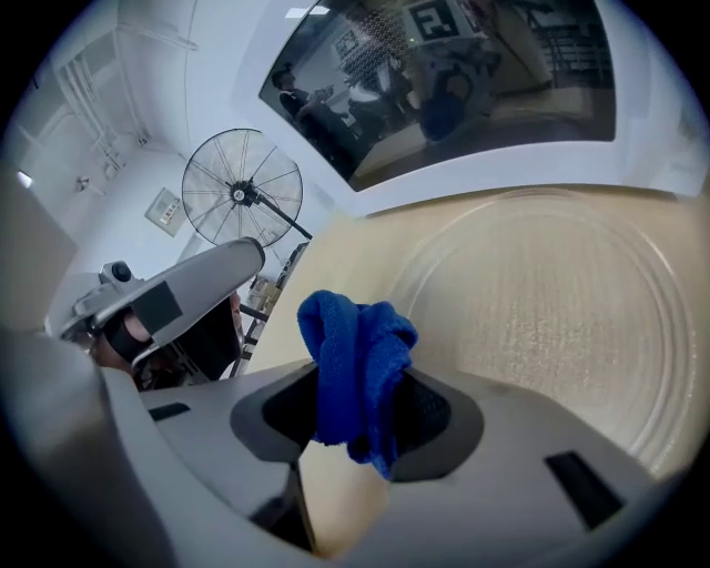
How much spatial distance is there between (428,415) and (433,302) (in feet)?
0.277

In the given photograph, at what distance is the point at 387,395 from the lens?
0.262ft

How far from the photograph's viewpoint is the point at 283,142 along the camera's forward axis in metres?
0.164

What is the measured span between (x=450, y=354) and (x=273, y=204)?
132.2cm

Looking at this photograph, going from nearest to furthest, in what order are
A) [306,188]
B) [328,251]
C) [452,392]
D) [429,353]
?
[452,392] → [429,353] → [328,251] → [306,188]

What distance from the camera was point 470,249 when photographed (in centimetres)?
12.7

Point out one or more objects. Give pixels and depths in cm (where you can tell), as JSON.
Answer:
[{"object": "bunched blue cloth", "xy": [350, 350], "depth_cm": 8.0}, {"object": "glass turntable plate", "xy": [555, 322]}]

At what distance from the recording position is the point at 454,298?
11.9 centimetres

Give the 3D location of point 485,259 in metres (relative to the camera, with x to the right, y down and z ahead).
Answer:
(0.103, -0.017, 0.115)

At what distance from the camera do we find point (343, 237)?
11.34 inches

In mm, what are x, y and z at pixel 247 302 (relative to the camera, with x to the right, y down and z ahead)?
(-1542, 312, 2129)

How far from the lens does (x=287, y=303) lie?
0.308 metres

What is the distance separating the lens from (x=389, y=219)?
0.226 meters

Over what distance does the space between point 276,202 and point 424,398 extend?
135.0 cm

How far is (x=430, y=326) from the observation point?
0.120m

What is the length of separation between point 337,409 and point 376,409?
21 mm

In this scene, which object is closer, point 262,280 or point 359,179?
point 359,179

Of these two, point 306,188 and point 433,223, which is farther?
point 306,188
